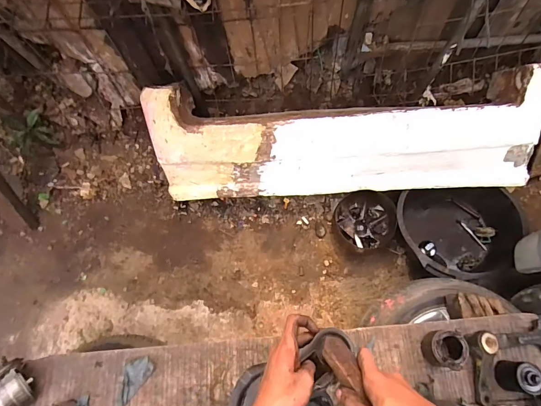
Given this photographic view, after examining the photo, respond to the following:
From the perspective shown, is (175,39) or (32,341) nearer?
(175,39)

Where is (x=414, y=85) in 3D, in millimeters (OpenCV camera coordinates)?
(626, -507, 1474)

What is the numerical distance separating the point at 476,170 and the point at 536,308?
0.50m

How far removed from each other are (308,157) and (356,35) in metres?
0.45

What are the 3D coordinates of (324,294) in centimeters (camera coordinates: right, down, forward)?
(21.0, 35.3, 132.9)

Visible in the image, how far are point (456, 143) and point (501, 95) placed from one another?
9.44 inches

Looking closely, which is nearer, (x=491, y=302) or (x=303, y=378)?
(x=303, y=378)

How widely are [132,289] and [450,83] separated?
1.46m

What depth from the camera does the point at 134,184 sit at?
148.3cm

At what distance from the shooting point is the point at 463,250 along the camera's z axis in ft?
4.41

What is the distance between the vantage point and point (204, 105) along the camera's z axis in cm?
135.9

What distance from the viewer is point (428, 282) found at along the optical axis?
101.7cm

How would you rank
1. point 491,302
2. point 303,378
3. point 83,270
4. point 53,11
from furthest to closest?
point 83,270, point 53,11, point 491,302, point 303,378

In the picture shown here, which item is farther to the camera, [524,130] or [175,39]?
[524,130]

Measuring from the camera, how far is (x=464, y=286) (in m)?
0.99

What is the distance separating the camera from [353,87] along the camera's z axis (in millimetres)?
1400

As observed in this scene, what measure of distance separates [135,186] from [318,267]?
32.94 inches

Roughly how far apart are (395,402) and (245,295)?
103.0 cm

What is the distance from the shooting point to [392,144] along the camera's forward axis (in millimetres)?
1208

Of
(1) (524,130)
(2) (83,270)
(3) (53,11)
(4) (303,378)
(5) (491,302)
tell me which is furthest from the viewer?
(2) (83,270)

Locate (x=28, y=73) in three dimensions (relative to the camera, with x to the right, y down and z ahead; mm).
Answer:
(-930, -500, 1371)

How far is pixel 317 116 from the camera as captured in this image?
3.861 feet

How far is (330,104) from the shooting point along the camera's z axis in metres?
1.47
